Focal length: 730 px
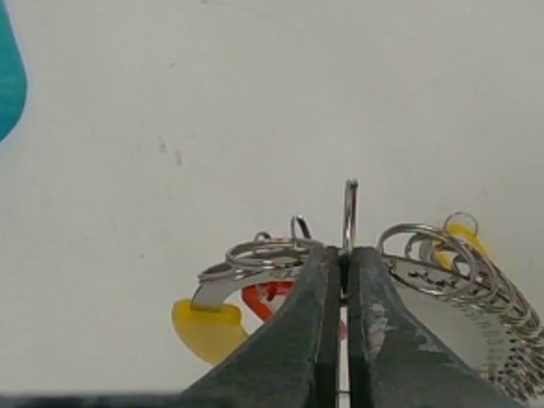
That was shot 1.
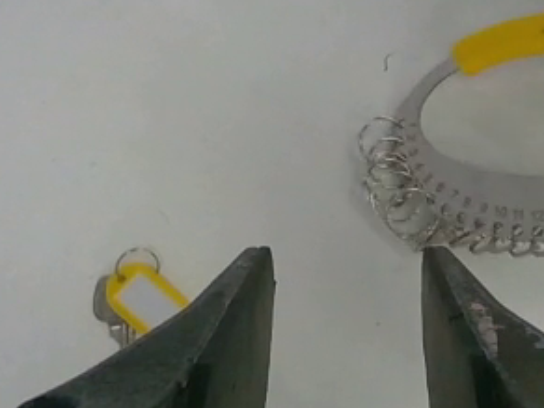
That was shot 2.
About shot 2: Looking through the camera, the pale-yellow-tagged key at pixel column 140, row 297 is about 30.8 centimeters away.
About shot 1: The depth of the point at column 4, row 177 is 48.2 centimeters.
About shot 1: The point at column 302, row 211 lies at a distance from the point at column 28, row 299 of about 16.7 centimeters.
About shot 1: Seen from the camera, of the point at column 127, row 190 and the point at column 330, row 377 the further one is the point at column 127, row 190.
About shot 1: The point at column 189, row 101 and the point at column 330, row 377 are 39.2 centimeters apart.
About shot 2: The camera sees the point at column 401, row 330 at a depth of 29.5 centimeters.
